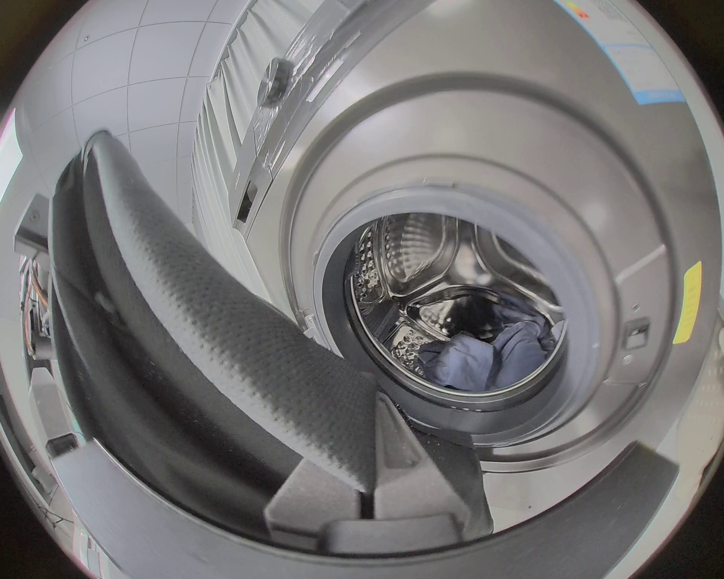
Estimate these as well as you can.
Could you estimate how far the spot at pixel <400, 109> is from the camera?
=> That's 0.105 m.
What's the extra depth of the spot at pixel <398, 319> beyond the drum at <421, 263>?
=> Just about 0.101 m.
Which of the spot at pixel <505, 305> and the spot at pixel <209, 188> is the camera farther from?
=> That would be the spot at pixel <209, 188>.
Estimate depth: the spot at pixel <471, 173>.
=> About 0.103 m from the camera.
